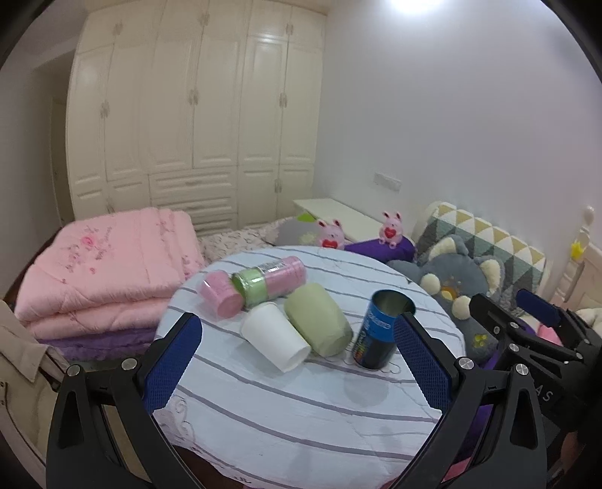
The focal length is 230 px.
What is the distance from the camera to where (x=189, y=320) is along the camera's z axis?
0.096 meters

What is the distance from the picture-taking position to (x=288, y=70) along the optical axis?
1.663m

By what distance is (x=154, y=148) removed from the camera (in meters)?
1.503

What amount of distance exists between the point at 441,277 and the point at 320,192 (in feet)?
5.384

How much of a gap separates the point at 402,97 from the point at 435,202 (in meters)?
0.746

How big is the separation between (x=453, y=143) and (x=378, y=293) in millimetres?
1180

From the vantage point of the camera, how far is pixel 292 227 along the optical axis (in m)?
1.498

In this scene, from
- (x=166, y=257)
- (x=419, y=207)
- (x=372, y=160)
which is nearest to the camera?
(x=166, y=257)

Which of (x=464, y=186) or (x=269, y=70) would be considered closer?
(x=464, y=186)

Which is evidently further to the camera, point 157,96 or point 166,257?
point 157,96

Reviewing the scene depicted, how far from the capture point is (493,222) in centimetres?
83.9

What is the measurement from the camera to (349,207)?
1899mm

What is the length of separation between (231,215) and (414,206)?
1547 mm

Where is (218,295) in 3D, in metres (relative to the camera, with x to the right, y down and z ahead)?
(-0.129, 0.078, 0.364)

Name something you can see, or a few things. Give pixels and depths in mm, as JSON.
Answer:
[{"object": "blue metal cup", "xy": [383, 331], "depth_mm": 266}, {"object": "round striped table", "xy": [301, 413], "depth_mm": 233}, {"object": "folded pink quilt", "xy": [101, 271], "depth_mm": 664}, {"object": "white cup", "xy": [276, 340], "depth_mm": 286}, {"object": "green cup", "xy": [320, 325], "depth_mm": 314}]

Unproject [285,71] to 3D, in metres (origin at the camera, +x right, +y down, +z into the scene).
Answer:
(-0.095, -1.598, 1.660)

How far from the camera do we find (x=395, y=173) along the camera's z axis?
54.76 inches

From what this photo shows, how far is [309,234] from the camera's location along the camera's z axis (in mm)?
1391
